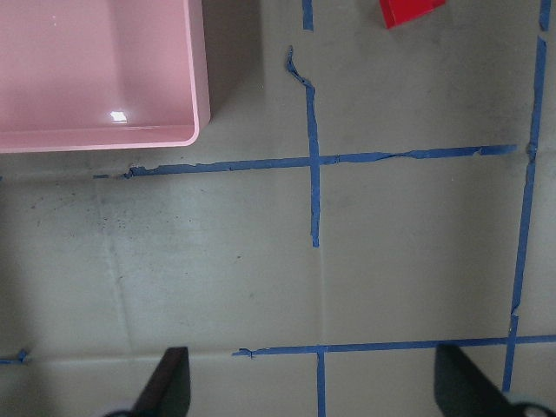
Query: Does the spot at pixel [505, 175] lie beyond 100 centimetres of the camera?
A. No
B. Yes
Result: A. No
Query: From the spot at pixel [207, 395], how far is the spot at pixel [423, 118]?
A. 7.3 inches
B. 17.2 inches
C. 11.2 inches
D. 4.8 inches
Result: B. 17.2 inches
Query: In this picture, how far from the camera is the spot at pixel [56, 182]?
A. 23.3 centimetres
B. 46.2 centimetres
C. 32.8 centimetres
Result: B. 46.2 centimetres
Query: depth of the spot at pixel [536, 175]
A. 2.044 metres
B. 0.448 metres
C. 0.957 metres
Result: B. 0.448 metres
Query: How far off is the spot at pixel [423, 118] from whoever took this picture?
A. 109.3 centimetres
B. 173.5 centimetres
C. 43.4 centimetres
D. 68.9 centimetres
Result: C. 43.4 centimetres
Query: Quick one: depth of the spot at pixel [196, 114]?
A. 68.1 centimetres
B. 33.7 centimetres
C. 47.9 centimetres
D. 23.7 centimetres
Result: B. 33.7 centimetres
